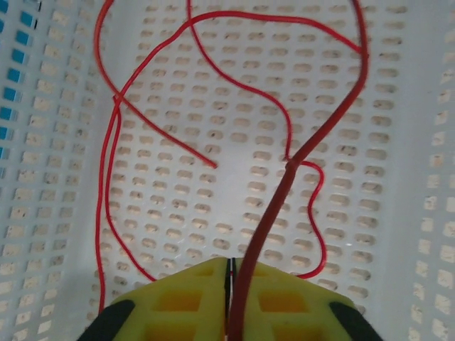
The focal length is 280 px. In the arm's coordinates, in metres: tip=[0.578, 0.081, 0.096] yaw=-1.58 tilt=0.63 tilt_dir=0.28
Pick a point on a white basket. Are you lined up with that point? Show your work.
White basket: at (386, 202)
Spot straight below the gripper: (257, 243)
Gap right in the picture: about 0.071 m
Gap up in the picture: about 0.025 m
Picture right, in the arm's axes = (cos(yaw), sin(yaw)) = (cos(-1.58), sin(-1.58)) = (-0.009, -1.000)
Picture up, in the arm's axes = (-sin(yaw), cos(yaw)) = (1.000, -0.009)
Move = gap right * picture right + gap up * picture up = 0.071 * (-0.009, -1.000) + 0.025 * (1.000, -0.009) = (0.024, -0.071) m
Target = tip + move = (0.578, 0.081) + (0.024, -0.071) = (0.602, 0.010) m
Length of the move = sqrt(0.024^2 + (-0.071)^2) = 0.075 m
Lined up (within 0.02 m)? 0.075 >= 0.02, so no
